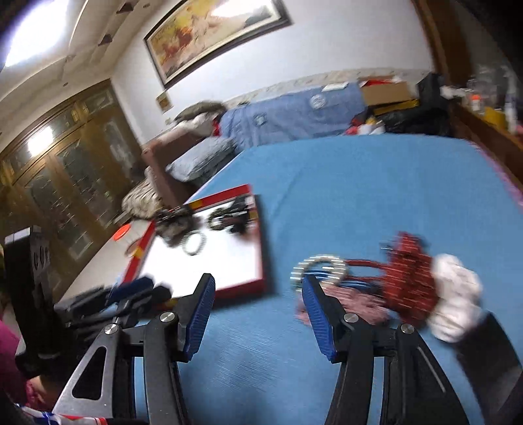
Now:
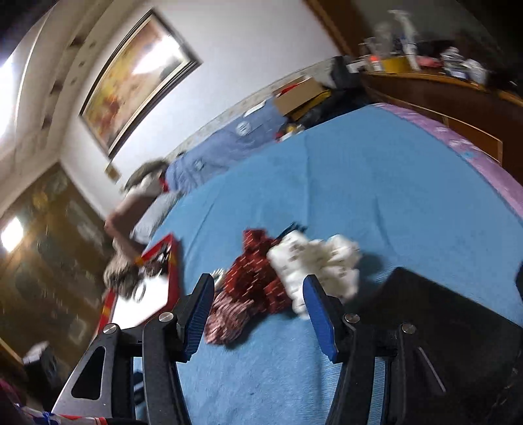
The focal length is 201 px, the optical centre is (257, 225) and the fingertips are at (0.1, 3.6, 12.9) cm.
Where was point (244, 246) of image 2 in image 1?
[402, 247]
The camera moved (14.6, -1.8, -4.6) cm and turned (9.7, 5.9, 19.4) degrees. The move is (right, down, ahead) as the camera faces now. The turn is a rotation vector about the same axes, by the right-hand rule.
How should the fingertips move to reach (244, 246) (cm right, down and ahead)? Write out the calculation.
Match in image 1: (402, 247)
Lens distortion: too large to triangulate
Estimated depth ≈ 22.0 cm
Right of the camera = (x − centre x) × depth / focal length = (244 − 257) × 22.0 / 201 = -1.4 cm
Down from the camera = (y − centre y) × depth / focal length = (246 − 225) × 22.0 / 201 = 2.3 cm
From the fingertips = (right, down, depth) − fingertips = (-1.4, 2.3, 22.0) − (0.1, 3.6, 12.9) = (-1.5, -1.3, 9.1) cm
If I closed now, would that point be between the fingertips? no
